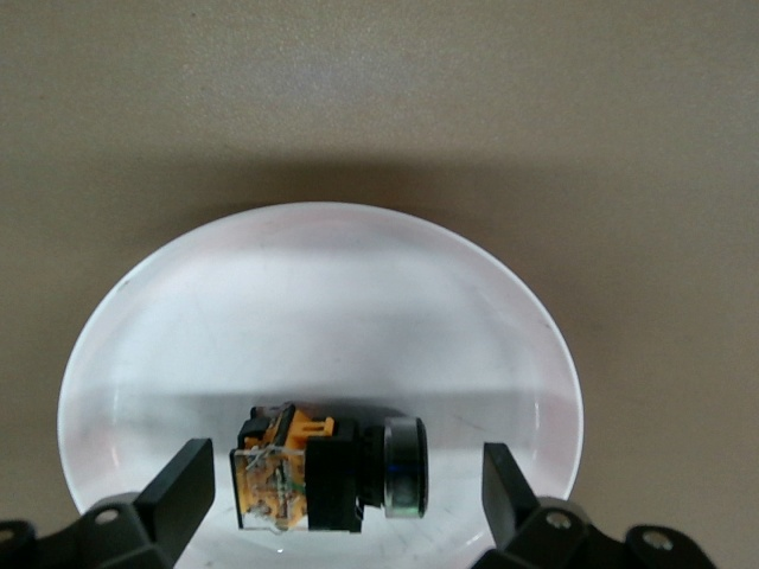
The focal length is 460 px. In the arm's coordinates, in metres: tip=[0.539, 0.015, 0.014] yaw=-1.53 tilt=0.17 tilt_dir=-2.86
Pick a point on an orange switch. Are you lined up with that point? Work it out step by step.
Orange switch: at (286, 475)
Spot straight below the gripper: (352, 453)
Gap right in the image: about -0.022 m
Gap up in the image: about -0.001 m
Image right, in the arm's axes = (cos(yaw), sin(yaw)) = (cos(-1.53), sin(-1.53)) = (0.041, -0.999)
Image up, in the arm's axes = (-sin(yaw), cos(yaw)) = (0.999, 0.041)
Move = gap right * image right + gap up * image up = -0.022 * (0.041, -0.999) + (-0.001) * (0.999, 0.041) = (-0.002, 0.022) m
New position = tip + move = (0.539, 0.015) + (-0.002, 0.022) = (0.537, 0.037) m
Length of the move = sqrt((-0.002)^2 + 0.022^2) = 0.022 m
Lined up (within 0.02 m)? 0.022 >= 0.02, so no
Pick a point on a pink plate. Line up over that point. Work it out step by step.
Pink plate: at (321, 298)
Spot straight below the gripper: (352, 453)
Gap right in the image: about -0.009 m
Gap up in the image: about 0.054 m
Image right, in the arm's axes = (cos(yaw), sin(yaw)) = (cos(-1.53), sin(-1.53)) = (0.041, -0.999)
Image up, in the arm's axes = (-sin(yaw), cos(yaw)) = (0.999, 0.041)
Move = gap right * image right + gap up * image up = -0.009 * (0.041, -0.999) + 0.054 * (0.999, 0.041) = (0.054, 0.011) m
New position = tip + move = (0.539, 0.015) + (0.054, 0.011) = (0.593, 0.026) m
Length of the move = sqrt(0.054^2 + 0.011^2) = 0.055 m
Lined up before moving (within 0.02 m)? 0.055 >= 0.02, so no
